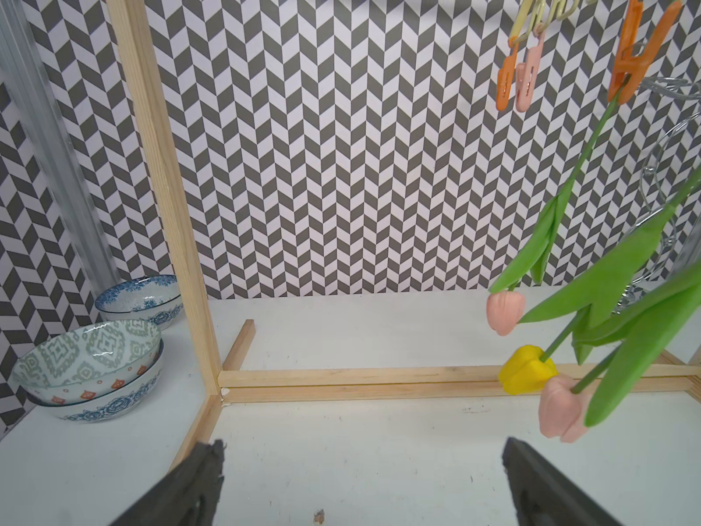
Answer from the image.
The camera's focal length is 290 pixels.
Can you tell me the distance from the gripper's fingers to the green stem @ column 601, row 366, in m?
0.196 metres

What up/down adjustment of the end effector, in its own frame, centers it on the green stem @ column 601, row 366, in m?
down by 0.046 metres

